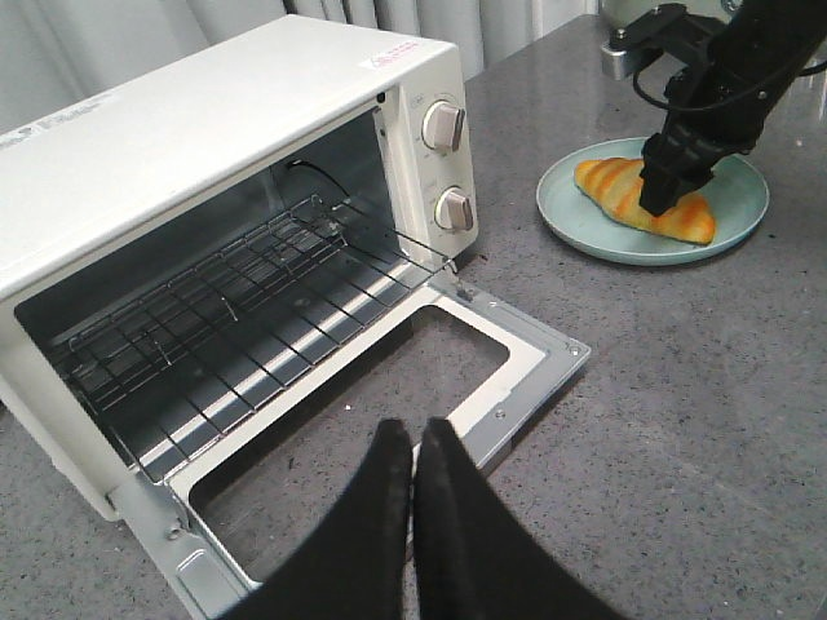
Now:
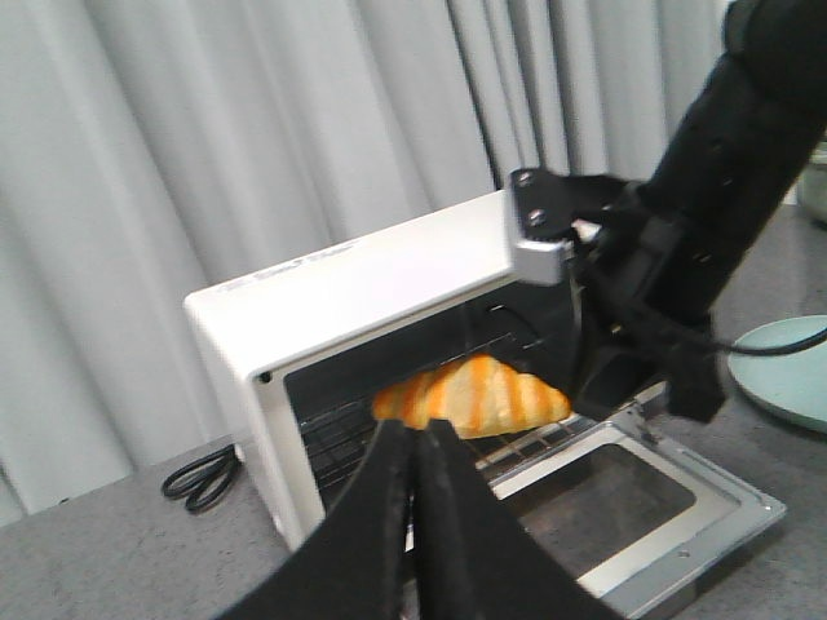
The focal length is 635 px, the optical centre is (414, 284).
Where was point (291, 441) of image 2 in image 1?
[44, 379]
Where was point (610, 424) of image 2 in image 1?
[426, 284]
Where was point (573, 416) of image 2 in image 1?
[384, 283]
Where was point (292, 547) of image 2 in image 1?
[80, 485]
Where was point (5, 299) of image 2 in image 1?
out of view
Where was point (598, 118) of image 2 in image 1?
out of view
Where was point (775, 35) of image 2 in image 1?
moved
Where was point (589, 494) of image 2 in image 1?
[410, 357]
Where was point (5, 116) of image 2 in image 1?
out of view
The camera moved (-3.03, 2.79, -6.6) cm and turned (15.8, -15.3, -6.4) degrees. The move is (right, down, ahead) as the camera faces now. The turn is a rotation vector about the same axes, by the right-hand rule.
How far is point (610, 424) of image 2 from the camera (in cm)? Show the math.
In image 1: (426, 284)
Lens distortion: small
Without the rotation = (426, 284) rotated by (-15.8, 15.3, 6.4) degrees = (595, 480)
Disparity in y = 480 - 424 = 56 px
Pixels from centre = 480 - 284 = 196 px
Depth = (focal length * move down - pixels from centre * move ahead) / disparity = (635 * 2.79 - 196 * (-6.6)) / 56 = (1771.65 - (-1293.6)) / 56 = 3065.25 / 56 = 54.7 cm
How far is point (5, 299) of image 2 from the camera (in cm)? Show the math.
In image 1: out of view, so can't triangulate
Depth by eye ~ 59.0 cm
